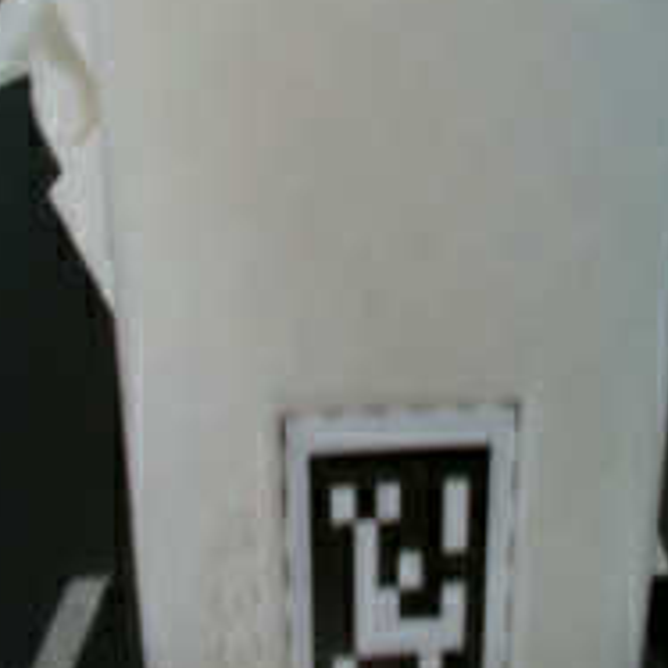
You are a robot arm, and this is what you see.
### From the camera's viewpoint, is pixel (8, 137) closer in than pixel (516, 601)?
No

### what is distance of pixel (394, 405) to the camera
(in mm) Number only.
50

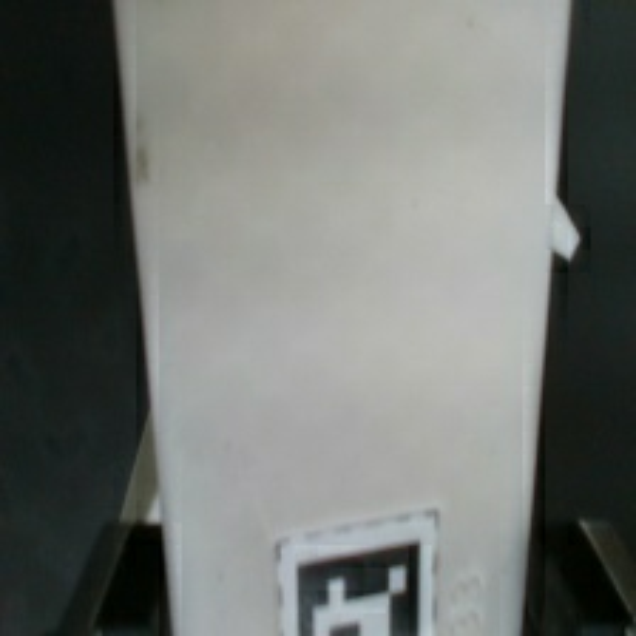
### From the camera's viewpoint, is pixel (583, 282) closer in than pixel (114, 132)?
No

### what is distance of pixel (123, 455) to the camera
(in mm) Number only.
232

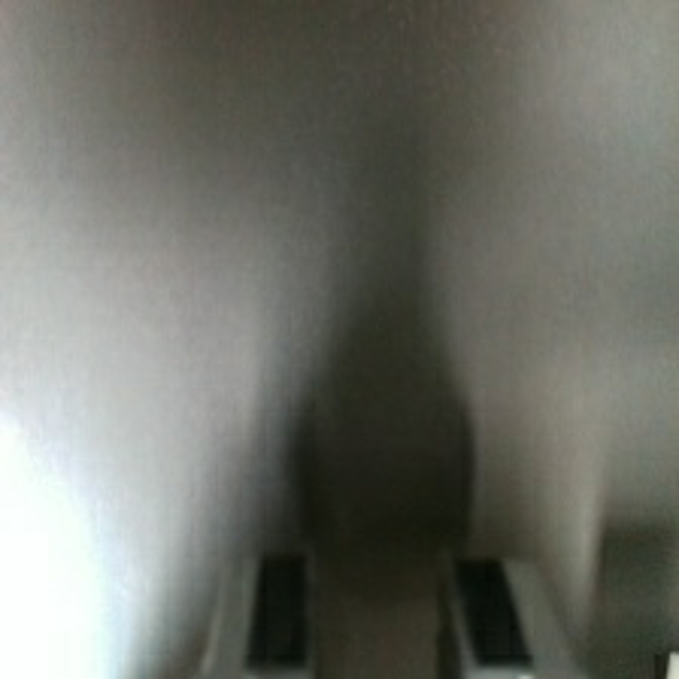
### what is distance of pixel (653, 328) to the camera
(in mm) Number only.
84

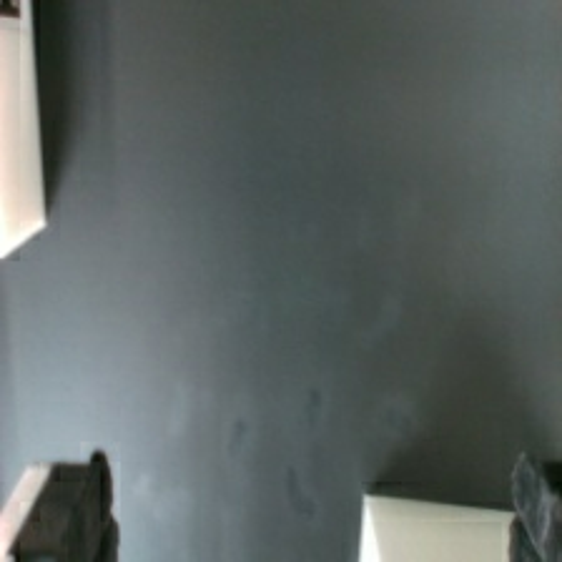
### what is distance of pixel (324, 370) to the camera
(in mm) Number only.
196

